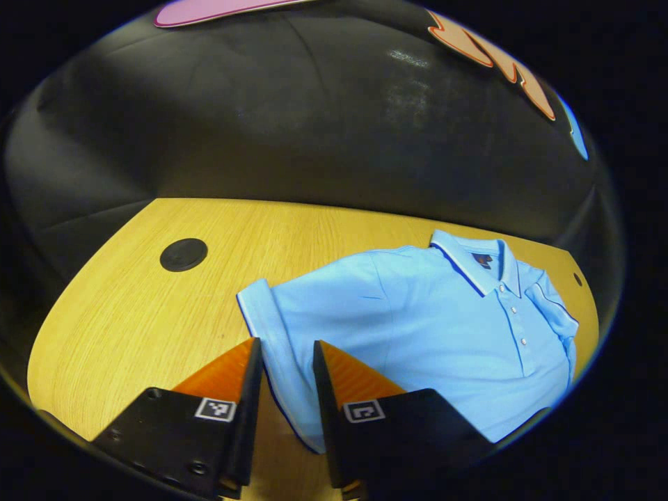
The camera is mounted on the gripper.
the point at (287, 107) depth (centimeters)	20
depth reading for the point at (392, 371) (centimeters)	14
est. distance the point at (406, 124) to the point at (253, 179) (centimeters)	21
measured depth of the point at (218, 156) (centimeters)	23
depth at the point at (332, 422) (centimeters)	6
